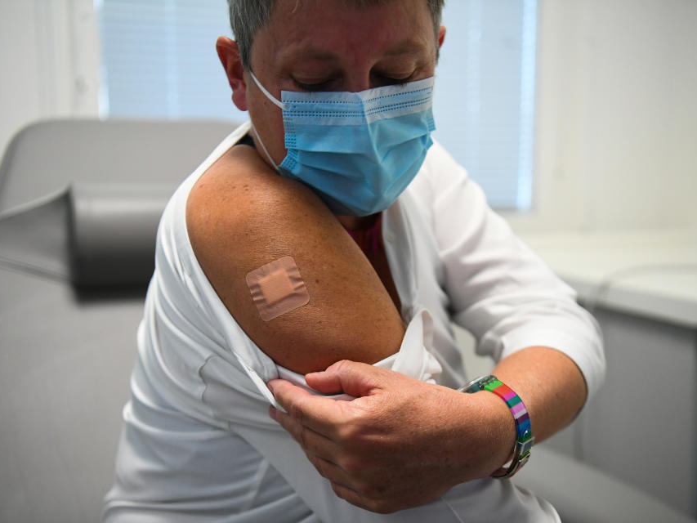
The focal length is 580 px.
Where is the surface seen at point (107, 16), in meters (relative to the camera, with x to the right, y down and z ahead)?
(-0.79, -0.80, 1.87)

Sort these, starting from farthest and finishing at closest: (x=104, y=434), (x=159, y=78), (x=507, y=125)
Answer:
(x=507, y=125), (x=159, y=78), (x=104, y=434)

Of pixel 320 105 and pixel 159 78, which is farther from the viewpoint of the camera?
pixel 159 78

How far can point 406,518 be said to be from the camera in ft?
2.05

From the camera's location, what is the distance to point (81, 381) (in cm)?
114

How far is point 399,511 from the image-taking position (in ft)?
2.03

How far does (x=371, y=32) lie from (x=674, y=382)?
1.28 m

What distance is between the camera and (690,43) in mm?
2377

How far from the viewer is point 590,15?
2.31 m

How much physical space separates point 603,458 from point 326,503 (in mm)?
1332

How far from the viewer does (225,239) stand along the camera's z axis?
23.7 inches

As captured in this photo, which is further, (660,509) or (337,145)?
(660,509)

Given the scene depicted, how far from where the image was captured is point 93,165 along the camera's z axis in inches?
53.1

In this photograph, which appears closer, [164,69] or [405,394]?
[405,394]

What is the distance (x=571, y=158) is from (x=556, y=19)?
0.56 meters

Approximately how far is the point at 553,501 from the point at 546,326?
11.0 inches

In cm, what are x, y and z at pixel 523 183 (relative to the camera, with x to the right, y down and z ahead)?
(74, -33, 247)

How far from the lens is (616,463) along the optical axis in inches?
65.4

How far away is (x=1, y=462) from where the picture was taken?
0.99m

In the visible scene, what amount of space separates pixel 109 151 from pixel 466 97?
1.46 metres

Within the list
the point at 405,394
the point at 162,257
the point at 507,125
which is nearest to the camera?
the point at 405,394

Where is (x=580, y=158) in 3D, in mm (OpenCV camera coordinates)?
(955, -426, 2408)

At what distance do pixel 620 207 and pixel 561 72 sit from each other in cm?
62
